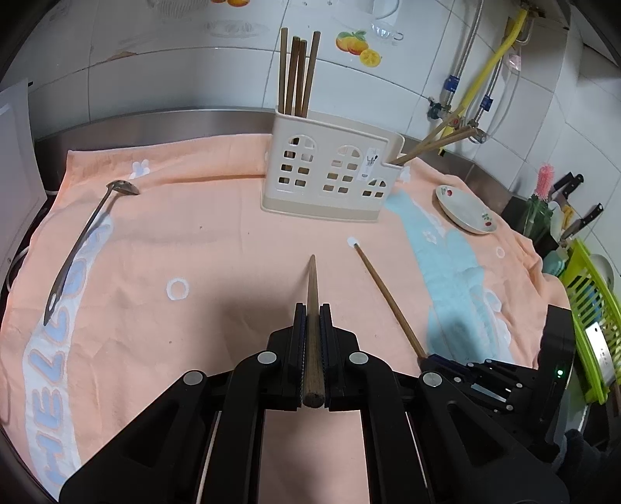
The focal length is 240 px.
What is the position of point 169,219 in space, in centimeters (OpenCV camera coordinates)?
(-19.0, -4.1, 27.3)

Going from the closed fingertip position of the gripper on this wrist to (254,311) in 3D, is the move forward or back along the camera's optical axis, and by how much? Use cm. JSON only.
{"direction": "forward", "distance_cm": 9.2}

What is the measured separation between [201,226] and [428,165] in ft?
1.72

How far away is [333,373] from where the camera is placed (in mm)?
72

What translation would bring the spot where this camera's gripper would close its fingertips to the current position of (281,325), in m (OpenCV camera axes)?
(-0.030, 0.037, 0.089)

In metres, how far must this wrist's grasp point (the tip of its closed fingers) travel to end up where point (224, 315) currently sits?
0.12

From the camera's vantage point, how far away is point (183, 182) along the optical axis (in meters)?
0.33

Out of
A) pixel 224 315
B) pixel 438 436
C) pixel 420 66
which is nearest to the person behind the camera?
pixel 438 436

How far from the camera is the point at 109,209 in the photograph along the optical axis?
24.3cm

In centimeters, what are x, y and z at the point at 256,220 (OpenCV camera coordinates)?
(-7.7, -4.2, 31.7)

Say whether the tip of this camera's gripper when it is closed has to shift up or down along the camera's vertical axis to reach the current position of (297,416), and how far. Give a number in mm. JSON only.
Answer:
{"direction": "down", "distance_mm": 101}

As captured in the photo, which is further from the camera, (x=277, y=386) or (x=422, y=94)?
(x=422, y=94)

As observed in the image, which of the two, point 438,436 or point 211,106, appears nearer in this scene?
point 438,436

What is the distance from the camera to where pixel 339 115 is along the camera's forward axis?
1.346ft

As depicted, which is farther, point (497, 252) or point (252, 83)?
point (497, 252)

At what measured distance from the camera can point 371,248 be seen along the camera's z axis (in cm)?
33.7

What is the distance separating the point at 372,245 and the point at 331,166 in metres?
0.13

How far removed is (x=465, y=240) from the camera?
0.43 meters

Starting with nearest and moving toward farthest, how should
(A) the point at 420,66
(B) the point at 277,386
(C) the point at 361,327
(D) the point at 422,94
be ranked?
(B) the point at 277,386
(C) the point at 361,327
(A) the point at 420,66
(D) the point at 422,94

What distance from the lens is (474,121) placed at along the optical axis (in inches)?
17.66

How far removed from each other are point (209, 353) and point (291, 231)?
19.1cm

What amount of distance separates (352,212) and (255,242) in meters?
0.16

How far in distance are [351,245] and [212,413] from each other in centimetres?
28.9

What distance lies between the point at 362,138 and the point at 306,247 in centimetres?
15.6

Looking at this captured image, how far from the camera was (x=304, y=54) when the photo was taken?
0.17 meters

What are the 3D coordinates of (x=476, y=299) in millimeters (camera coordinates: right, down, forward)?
(260, 77, 311)

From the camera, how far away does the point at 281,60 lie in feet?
0.64
